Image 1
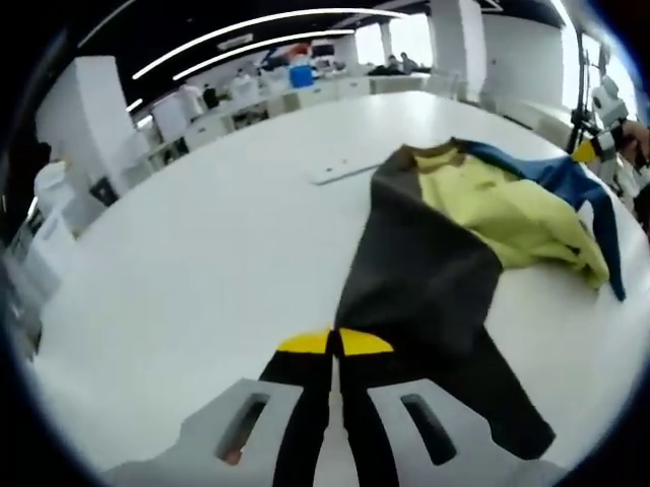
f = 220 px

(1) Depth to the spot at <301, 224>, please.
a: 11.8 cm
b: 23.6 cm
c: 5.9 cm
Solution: b
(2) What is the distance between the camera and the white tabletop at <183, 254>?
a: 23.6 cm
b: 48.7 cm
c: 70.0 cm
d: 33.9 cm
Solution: a
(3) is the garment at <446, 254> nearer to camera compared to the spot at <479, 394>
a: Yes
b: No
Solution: b
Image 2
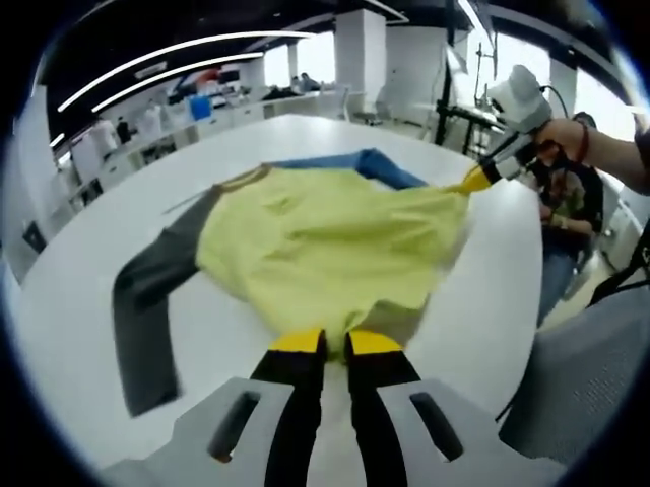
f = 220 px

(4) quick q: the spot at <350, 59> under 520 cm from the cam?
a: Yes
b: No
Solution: a
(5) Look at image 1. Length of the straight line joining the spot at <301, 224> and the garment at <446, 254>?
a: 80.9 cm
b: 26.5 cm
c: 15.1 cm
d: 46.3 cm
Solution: c
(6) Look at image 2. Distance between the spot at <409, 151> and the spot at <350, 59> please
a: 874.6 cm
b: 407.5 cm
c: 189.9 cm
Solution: b
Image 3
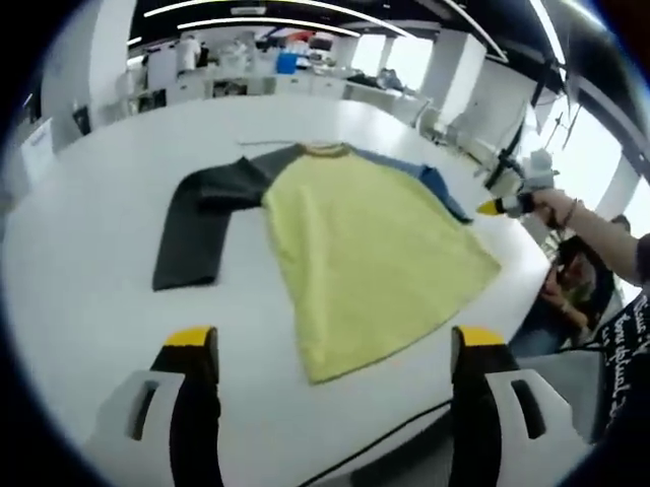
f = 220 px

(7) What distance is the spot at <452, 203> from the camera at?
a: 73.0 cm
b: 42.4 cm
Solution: b
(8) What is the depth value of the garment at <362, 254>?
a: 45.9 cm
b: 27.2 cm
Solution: b
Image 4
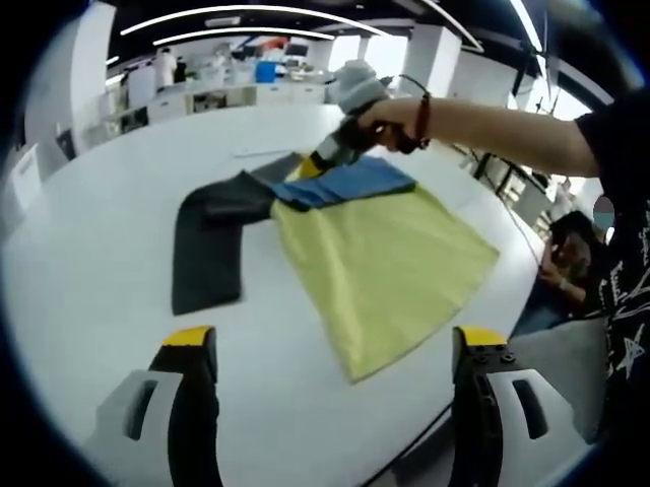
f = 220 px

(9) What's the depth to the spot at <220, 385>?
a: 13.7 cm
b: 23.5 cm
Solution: a
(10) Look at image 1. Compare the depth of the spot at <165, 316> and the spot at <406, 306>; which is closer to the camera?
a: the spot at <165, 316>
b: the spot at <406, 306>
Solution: b
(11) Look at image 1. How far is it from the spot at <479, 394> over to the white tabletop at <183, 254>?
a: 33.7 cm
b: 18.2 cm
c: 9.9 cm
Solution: a
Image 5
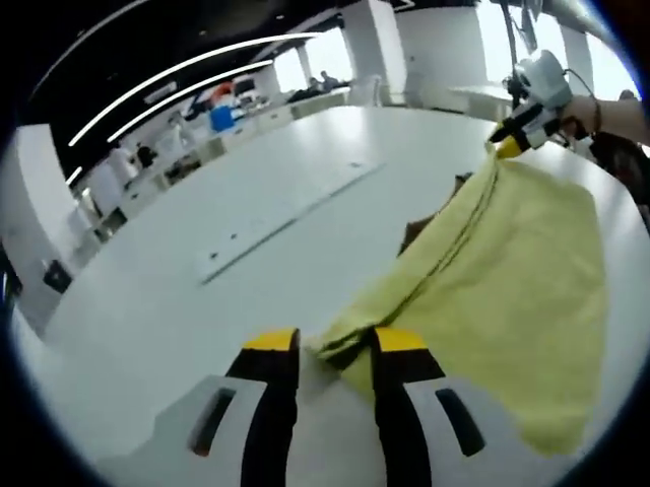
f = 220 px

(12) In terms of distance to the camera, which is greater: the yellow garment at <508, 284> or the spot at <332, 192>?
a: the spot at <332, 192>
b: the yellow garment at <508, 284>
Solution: a
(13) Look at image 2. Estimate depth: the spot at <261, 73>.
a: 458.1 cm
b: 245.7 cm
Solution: a
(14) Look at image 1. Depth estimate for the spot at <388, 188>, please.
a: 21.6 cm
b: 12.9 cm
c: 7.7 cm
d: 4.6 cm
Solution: a
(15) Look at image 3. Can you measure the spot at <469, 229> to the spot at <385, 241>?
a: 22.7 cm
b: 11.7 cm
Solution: a
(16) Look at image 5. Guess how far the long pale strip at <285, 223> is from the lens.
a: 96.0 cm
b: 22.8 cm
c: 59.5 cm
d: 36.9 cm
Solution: b
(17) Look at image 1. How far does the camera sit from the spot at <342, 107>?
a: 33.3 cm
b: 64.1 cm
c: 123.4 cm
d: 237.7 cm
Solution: b
